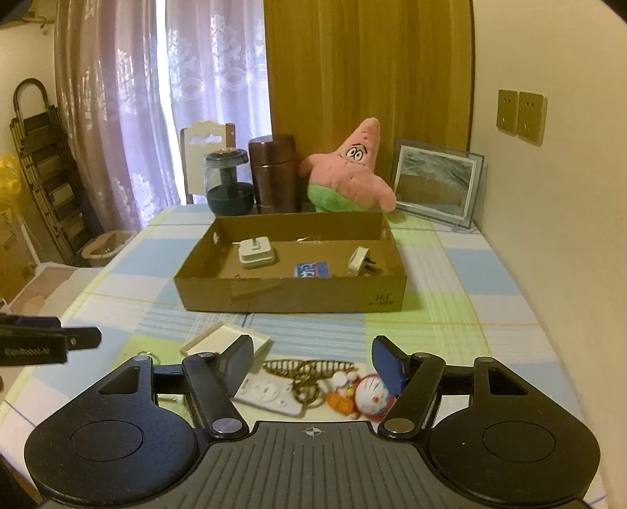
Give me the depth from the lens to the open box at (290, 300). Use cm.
40.7 cm.
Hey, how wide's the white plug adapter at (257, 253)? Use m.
0.061 m.
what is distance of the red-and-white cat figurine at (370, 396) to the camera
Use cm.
26.0 cm.
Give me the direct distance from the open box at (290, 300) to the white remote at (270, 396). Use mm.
146 mm.
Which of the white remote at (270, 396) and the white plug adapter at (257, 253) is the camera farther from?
The white plug adapter.
